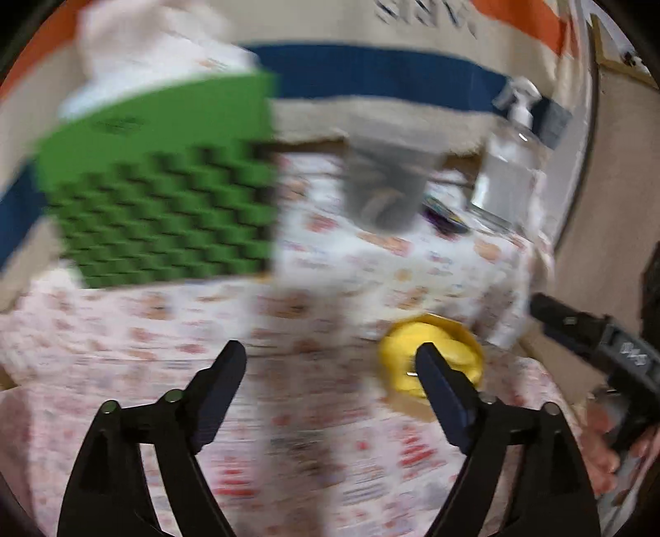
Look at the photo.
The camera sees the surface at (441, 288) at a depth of 26.1 cm.
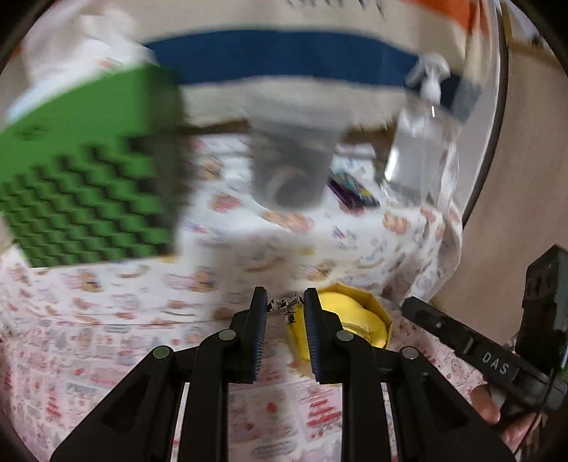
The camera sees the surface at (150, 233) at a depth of 13.1 cm.
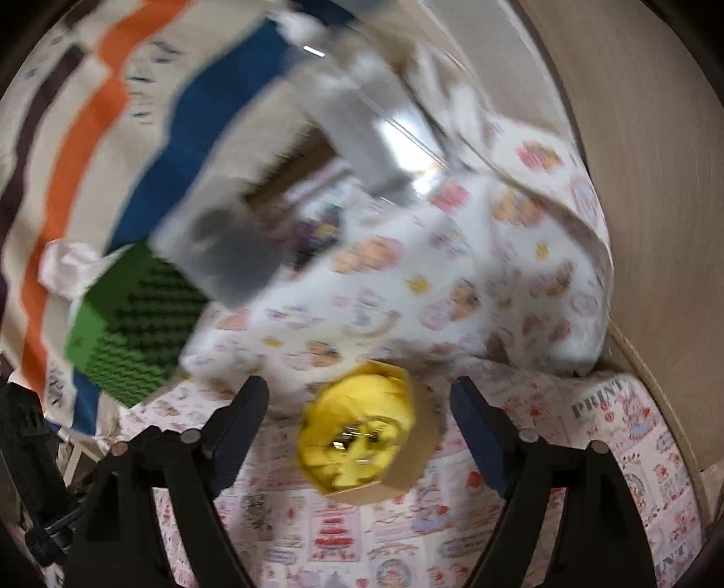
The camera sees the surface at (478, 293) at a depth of 20.8 cm.
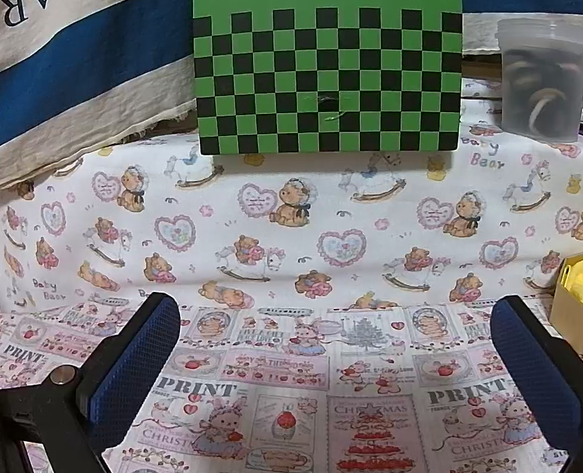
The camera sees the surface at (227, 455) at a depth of 17.5 cm.
